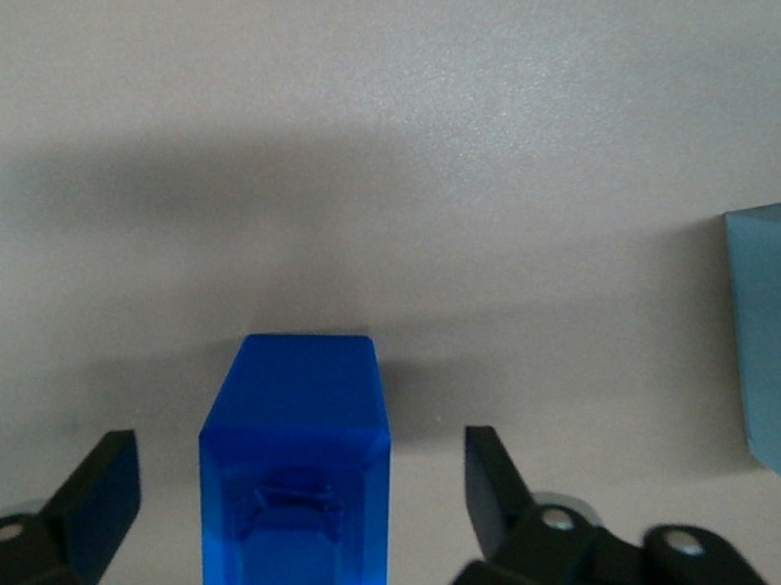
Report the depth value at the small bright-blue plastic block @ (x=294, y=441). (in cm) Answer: The estimated depth of the small bright-blue plastic block @ (x=294, y=441) from the camera is 13.2 cm.
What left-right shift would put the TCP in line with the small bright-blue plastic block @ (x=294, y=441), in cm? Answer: The side offset from the fingertips to the small bright-blue plastic block @ (x=294, y=441) works out to 0.1 cm left.
